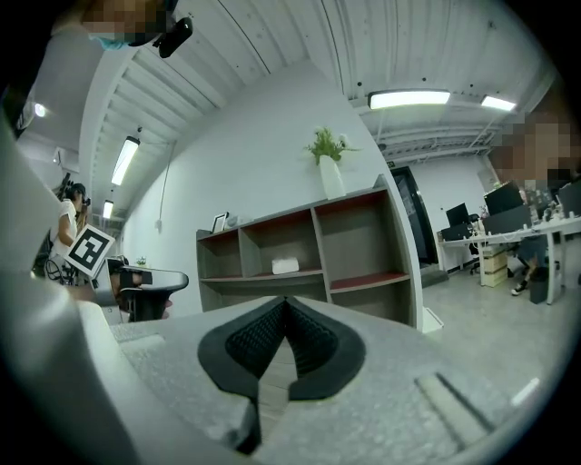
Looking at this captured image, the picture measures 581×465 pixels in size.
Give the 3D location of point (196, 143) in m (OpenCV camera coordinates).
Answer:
(-0.968, -0.921, 1.135)

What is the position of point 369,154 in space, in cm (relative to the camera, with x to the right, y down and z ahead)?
(35.4, -33.8, 51.5)

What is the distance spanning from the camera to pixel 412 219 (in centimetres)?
247.4

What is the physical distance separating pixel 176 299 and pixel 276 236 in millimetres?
1088

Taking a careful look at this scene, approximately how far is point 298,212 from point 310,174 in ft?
0.807

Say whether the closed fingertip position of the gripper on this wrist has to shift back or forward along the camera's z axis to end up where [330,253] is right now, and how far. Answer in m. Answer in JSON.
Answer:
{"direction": "forward", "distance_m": 0.415}

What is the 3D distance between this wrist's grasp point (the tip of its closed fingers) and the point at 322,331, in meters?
0.048

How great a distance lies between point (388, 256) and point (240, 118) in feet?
4.444

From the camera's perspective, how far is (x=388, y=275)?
371mm

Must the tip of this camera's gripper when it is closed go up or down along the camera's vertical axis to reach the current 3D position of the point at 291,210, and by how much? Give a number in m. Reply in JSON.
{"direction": "up", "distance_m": 0.124}

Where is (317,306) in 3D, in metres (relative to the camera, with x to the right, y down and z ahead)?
(0.021, 0.055, 0.092)

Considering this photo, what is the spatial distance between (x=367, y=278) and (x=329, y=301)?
155 mm

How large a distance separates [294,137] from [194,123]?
1671 millimetres

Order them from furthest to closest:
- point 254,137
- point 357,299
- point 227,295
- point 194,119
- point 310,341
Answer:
point 194,119
point 254,137
point 227,295
point 357,299
point 310,341

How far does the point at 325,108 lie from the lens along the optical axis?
63.0 centimetres

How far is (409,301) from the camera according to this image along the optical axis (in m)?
0.314

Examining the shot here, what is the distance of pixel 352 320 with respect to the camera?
6.9 cm

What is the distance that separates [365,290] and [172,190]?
1.807 meters

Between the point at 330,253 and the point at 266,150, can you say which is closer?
the point at 330,253

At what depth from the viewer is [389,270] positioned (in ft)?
1.419

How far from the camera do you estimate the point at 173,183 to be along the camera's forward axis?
118.0 cm

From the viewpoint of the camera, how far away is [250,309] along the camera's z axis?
8.5 cm

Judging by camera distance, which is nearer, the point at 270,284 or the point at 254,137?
the point at 270,284

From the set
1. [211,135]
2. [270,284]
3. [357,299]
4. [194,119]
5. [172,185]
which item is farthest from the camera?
[194,119]

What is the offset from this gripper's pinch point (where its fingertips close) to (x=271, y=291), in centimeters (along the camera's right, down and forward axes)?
(-7.1, 22.3, 48.1)

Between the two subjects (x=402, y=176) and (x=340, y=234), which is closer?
(x=340, y=234)

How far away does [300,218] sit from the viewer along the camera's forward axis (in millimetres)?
541
